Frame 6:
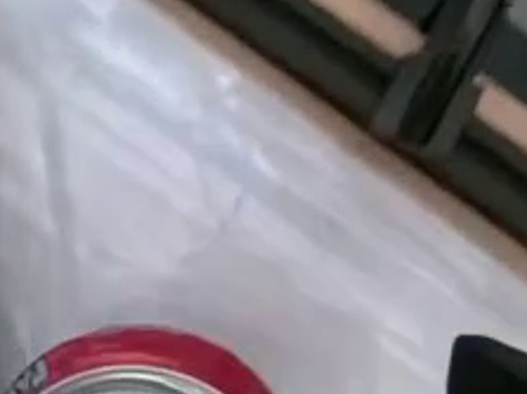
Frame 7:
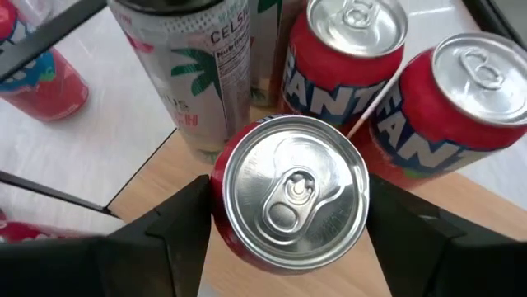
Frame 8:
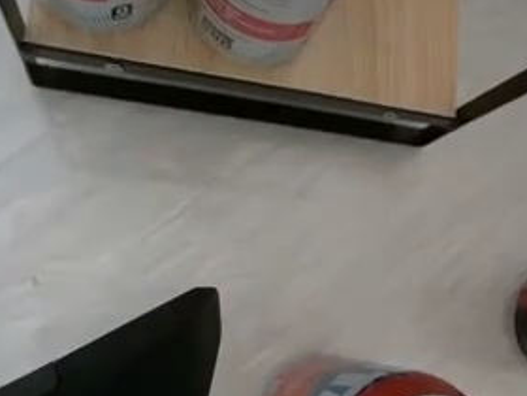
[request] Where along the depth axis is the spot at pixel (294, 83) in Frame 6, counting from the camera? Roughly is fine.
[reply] 11 inches
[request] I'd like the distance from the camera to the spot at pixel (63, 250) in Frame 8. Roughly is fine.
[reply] 11 inches
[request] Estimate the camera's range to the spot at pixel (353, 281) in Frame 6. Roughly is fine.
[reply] 10 inches
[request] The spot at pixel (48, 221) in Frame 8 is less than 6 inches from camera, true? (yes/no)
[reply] no
